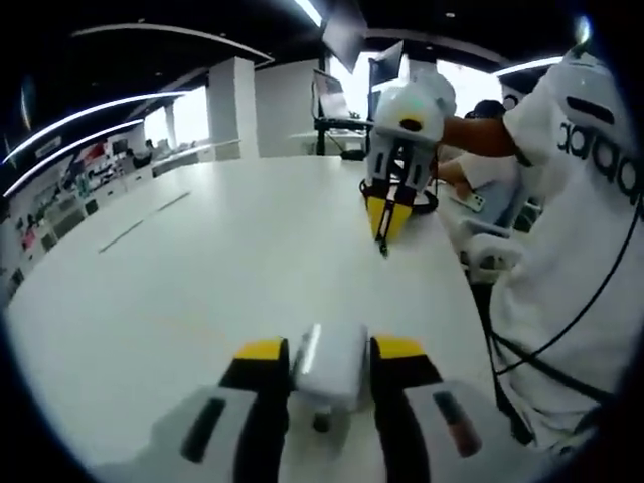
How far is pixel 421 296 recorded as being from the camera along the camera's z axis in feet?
0.555

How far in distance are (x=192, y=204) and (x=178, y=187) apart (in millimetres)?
257

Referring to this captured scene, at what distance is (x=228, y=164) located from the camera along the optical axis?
77.6 centimetres

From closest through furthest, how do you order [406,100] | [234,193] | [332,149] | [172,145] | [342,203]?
[406,100], [342,203], [234,193], [332,149], [172,145]

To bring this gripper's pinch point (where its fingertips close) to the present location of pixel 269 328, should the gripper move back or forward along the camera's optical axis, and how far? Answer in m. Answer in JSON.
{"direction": "forward", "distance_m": 0.023}

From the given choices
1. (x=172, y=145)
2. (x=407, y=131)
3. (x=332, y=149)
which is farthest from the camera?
(x=172, y=145)

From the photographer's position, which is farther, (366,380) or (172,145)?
(172,145)

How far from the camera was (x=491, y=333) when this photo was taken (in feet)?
0.753

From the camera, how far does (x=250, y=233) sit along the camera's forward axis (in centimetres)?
27.3

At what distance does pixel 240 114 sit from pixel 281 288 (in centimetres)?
455.6

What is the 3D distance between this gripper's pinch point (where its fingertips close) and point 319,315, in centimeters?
3.6

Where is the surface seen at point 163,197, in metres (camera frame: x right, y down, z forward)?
(-0.474, -0.124, 0.478)

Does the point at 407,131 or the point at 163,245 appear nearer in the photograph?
the point at 407,131

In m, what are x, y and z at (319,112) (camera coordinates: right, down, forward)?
(-0.028, -0.559, 0.808)

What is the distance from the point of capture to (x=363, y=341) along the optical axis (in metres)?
0.101

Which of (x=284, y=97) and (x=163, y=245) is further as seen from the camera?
(x=284, y=97)

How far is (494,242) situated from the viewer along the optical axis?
0.388 meters

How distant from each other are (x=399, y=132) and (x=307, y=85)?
5.038 m

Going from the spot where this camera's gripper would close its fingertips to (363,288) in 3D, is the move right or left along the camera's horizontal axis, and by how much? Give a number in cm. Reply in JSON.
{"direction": "right", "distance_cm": 3.6}

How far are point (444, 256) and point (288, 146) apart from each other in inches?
202.97

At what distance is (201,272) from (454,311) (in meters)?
0.253

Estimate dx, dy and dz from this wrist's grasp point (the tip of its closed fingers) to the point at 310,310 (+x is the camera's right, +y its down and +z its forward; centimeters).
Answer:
(-1.0, 0.6, 3.9)

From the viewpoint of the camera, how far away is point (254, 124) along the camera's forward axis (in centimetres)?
399.1

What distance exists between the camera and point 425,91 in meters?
0.159

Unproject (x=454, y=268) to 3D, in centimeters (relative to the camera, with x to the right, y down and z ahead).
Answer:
(13.9, 3.0, 19.8)

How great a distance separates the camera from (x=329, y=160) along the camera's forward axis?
693 mm

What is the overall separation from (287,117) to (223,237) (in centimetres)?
508.6
